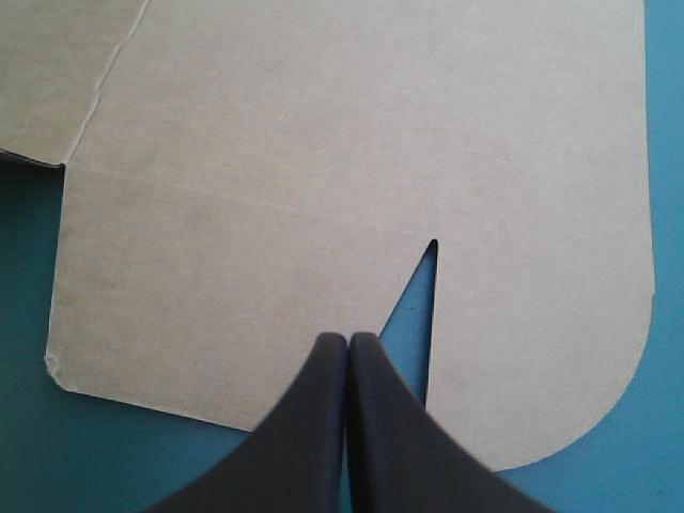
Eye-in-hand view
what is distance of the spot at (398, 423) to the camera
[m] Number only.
0.082

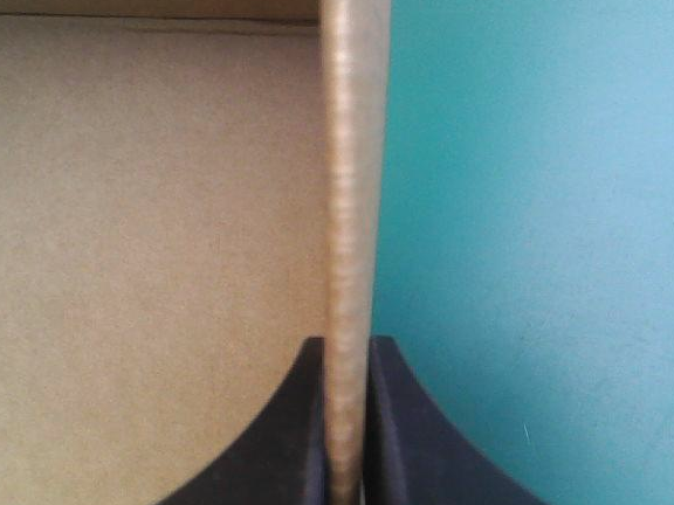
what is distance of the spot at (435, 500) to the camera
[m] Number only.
0.067

